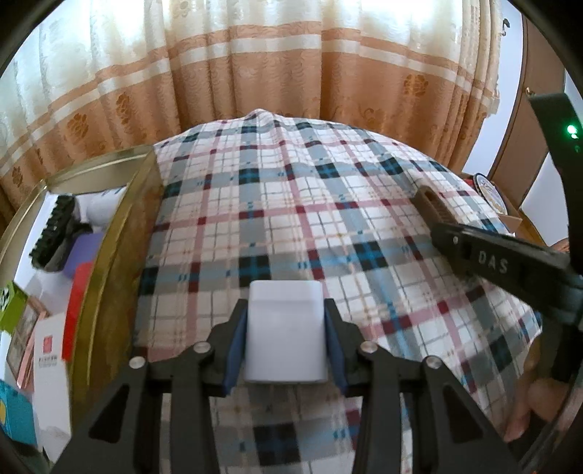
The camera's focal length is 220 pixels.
Width-wise, the white charger comes in at 1.4 in.
Looking at the white charger and the plaid cloth, the one further back is the plaid cloth.
